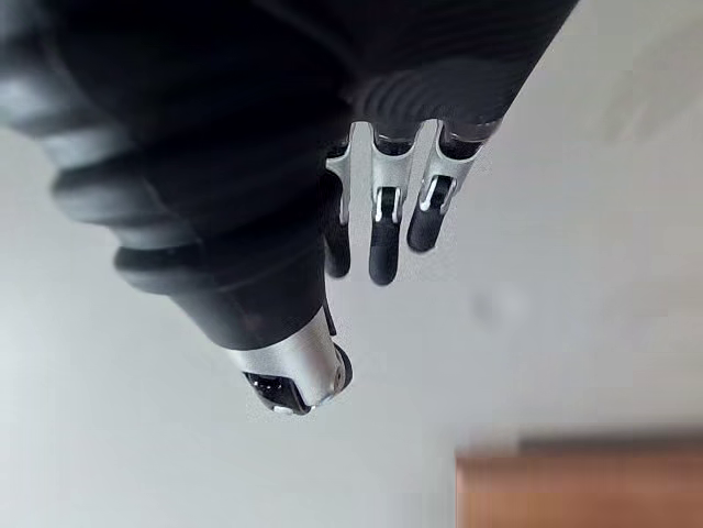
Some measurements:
The distance between the lens and the spot at (499, 63) is 6.8 centimeters.
The 3D distance between the spot at (297, 374) and the spot at (394, 139) comes to 9.3 centimeters.
By my estimate, the spot at (539, 29) is 6.3 centimeters from the camera.
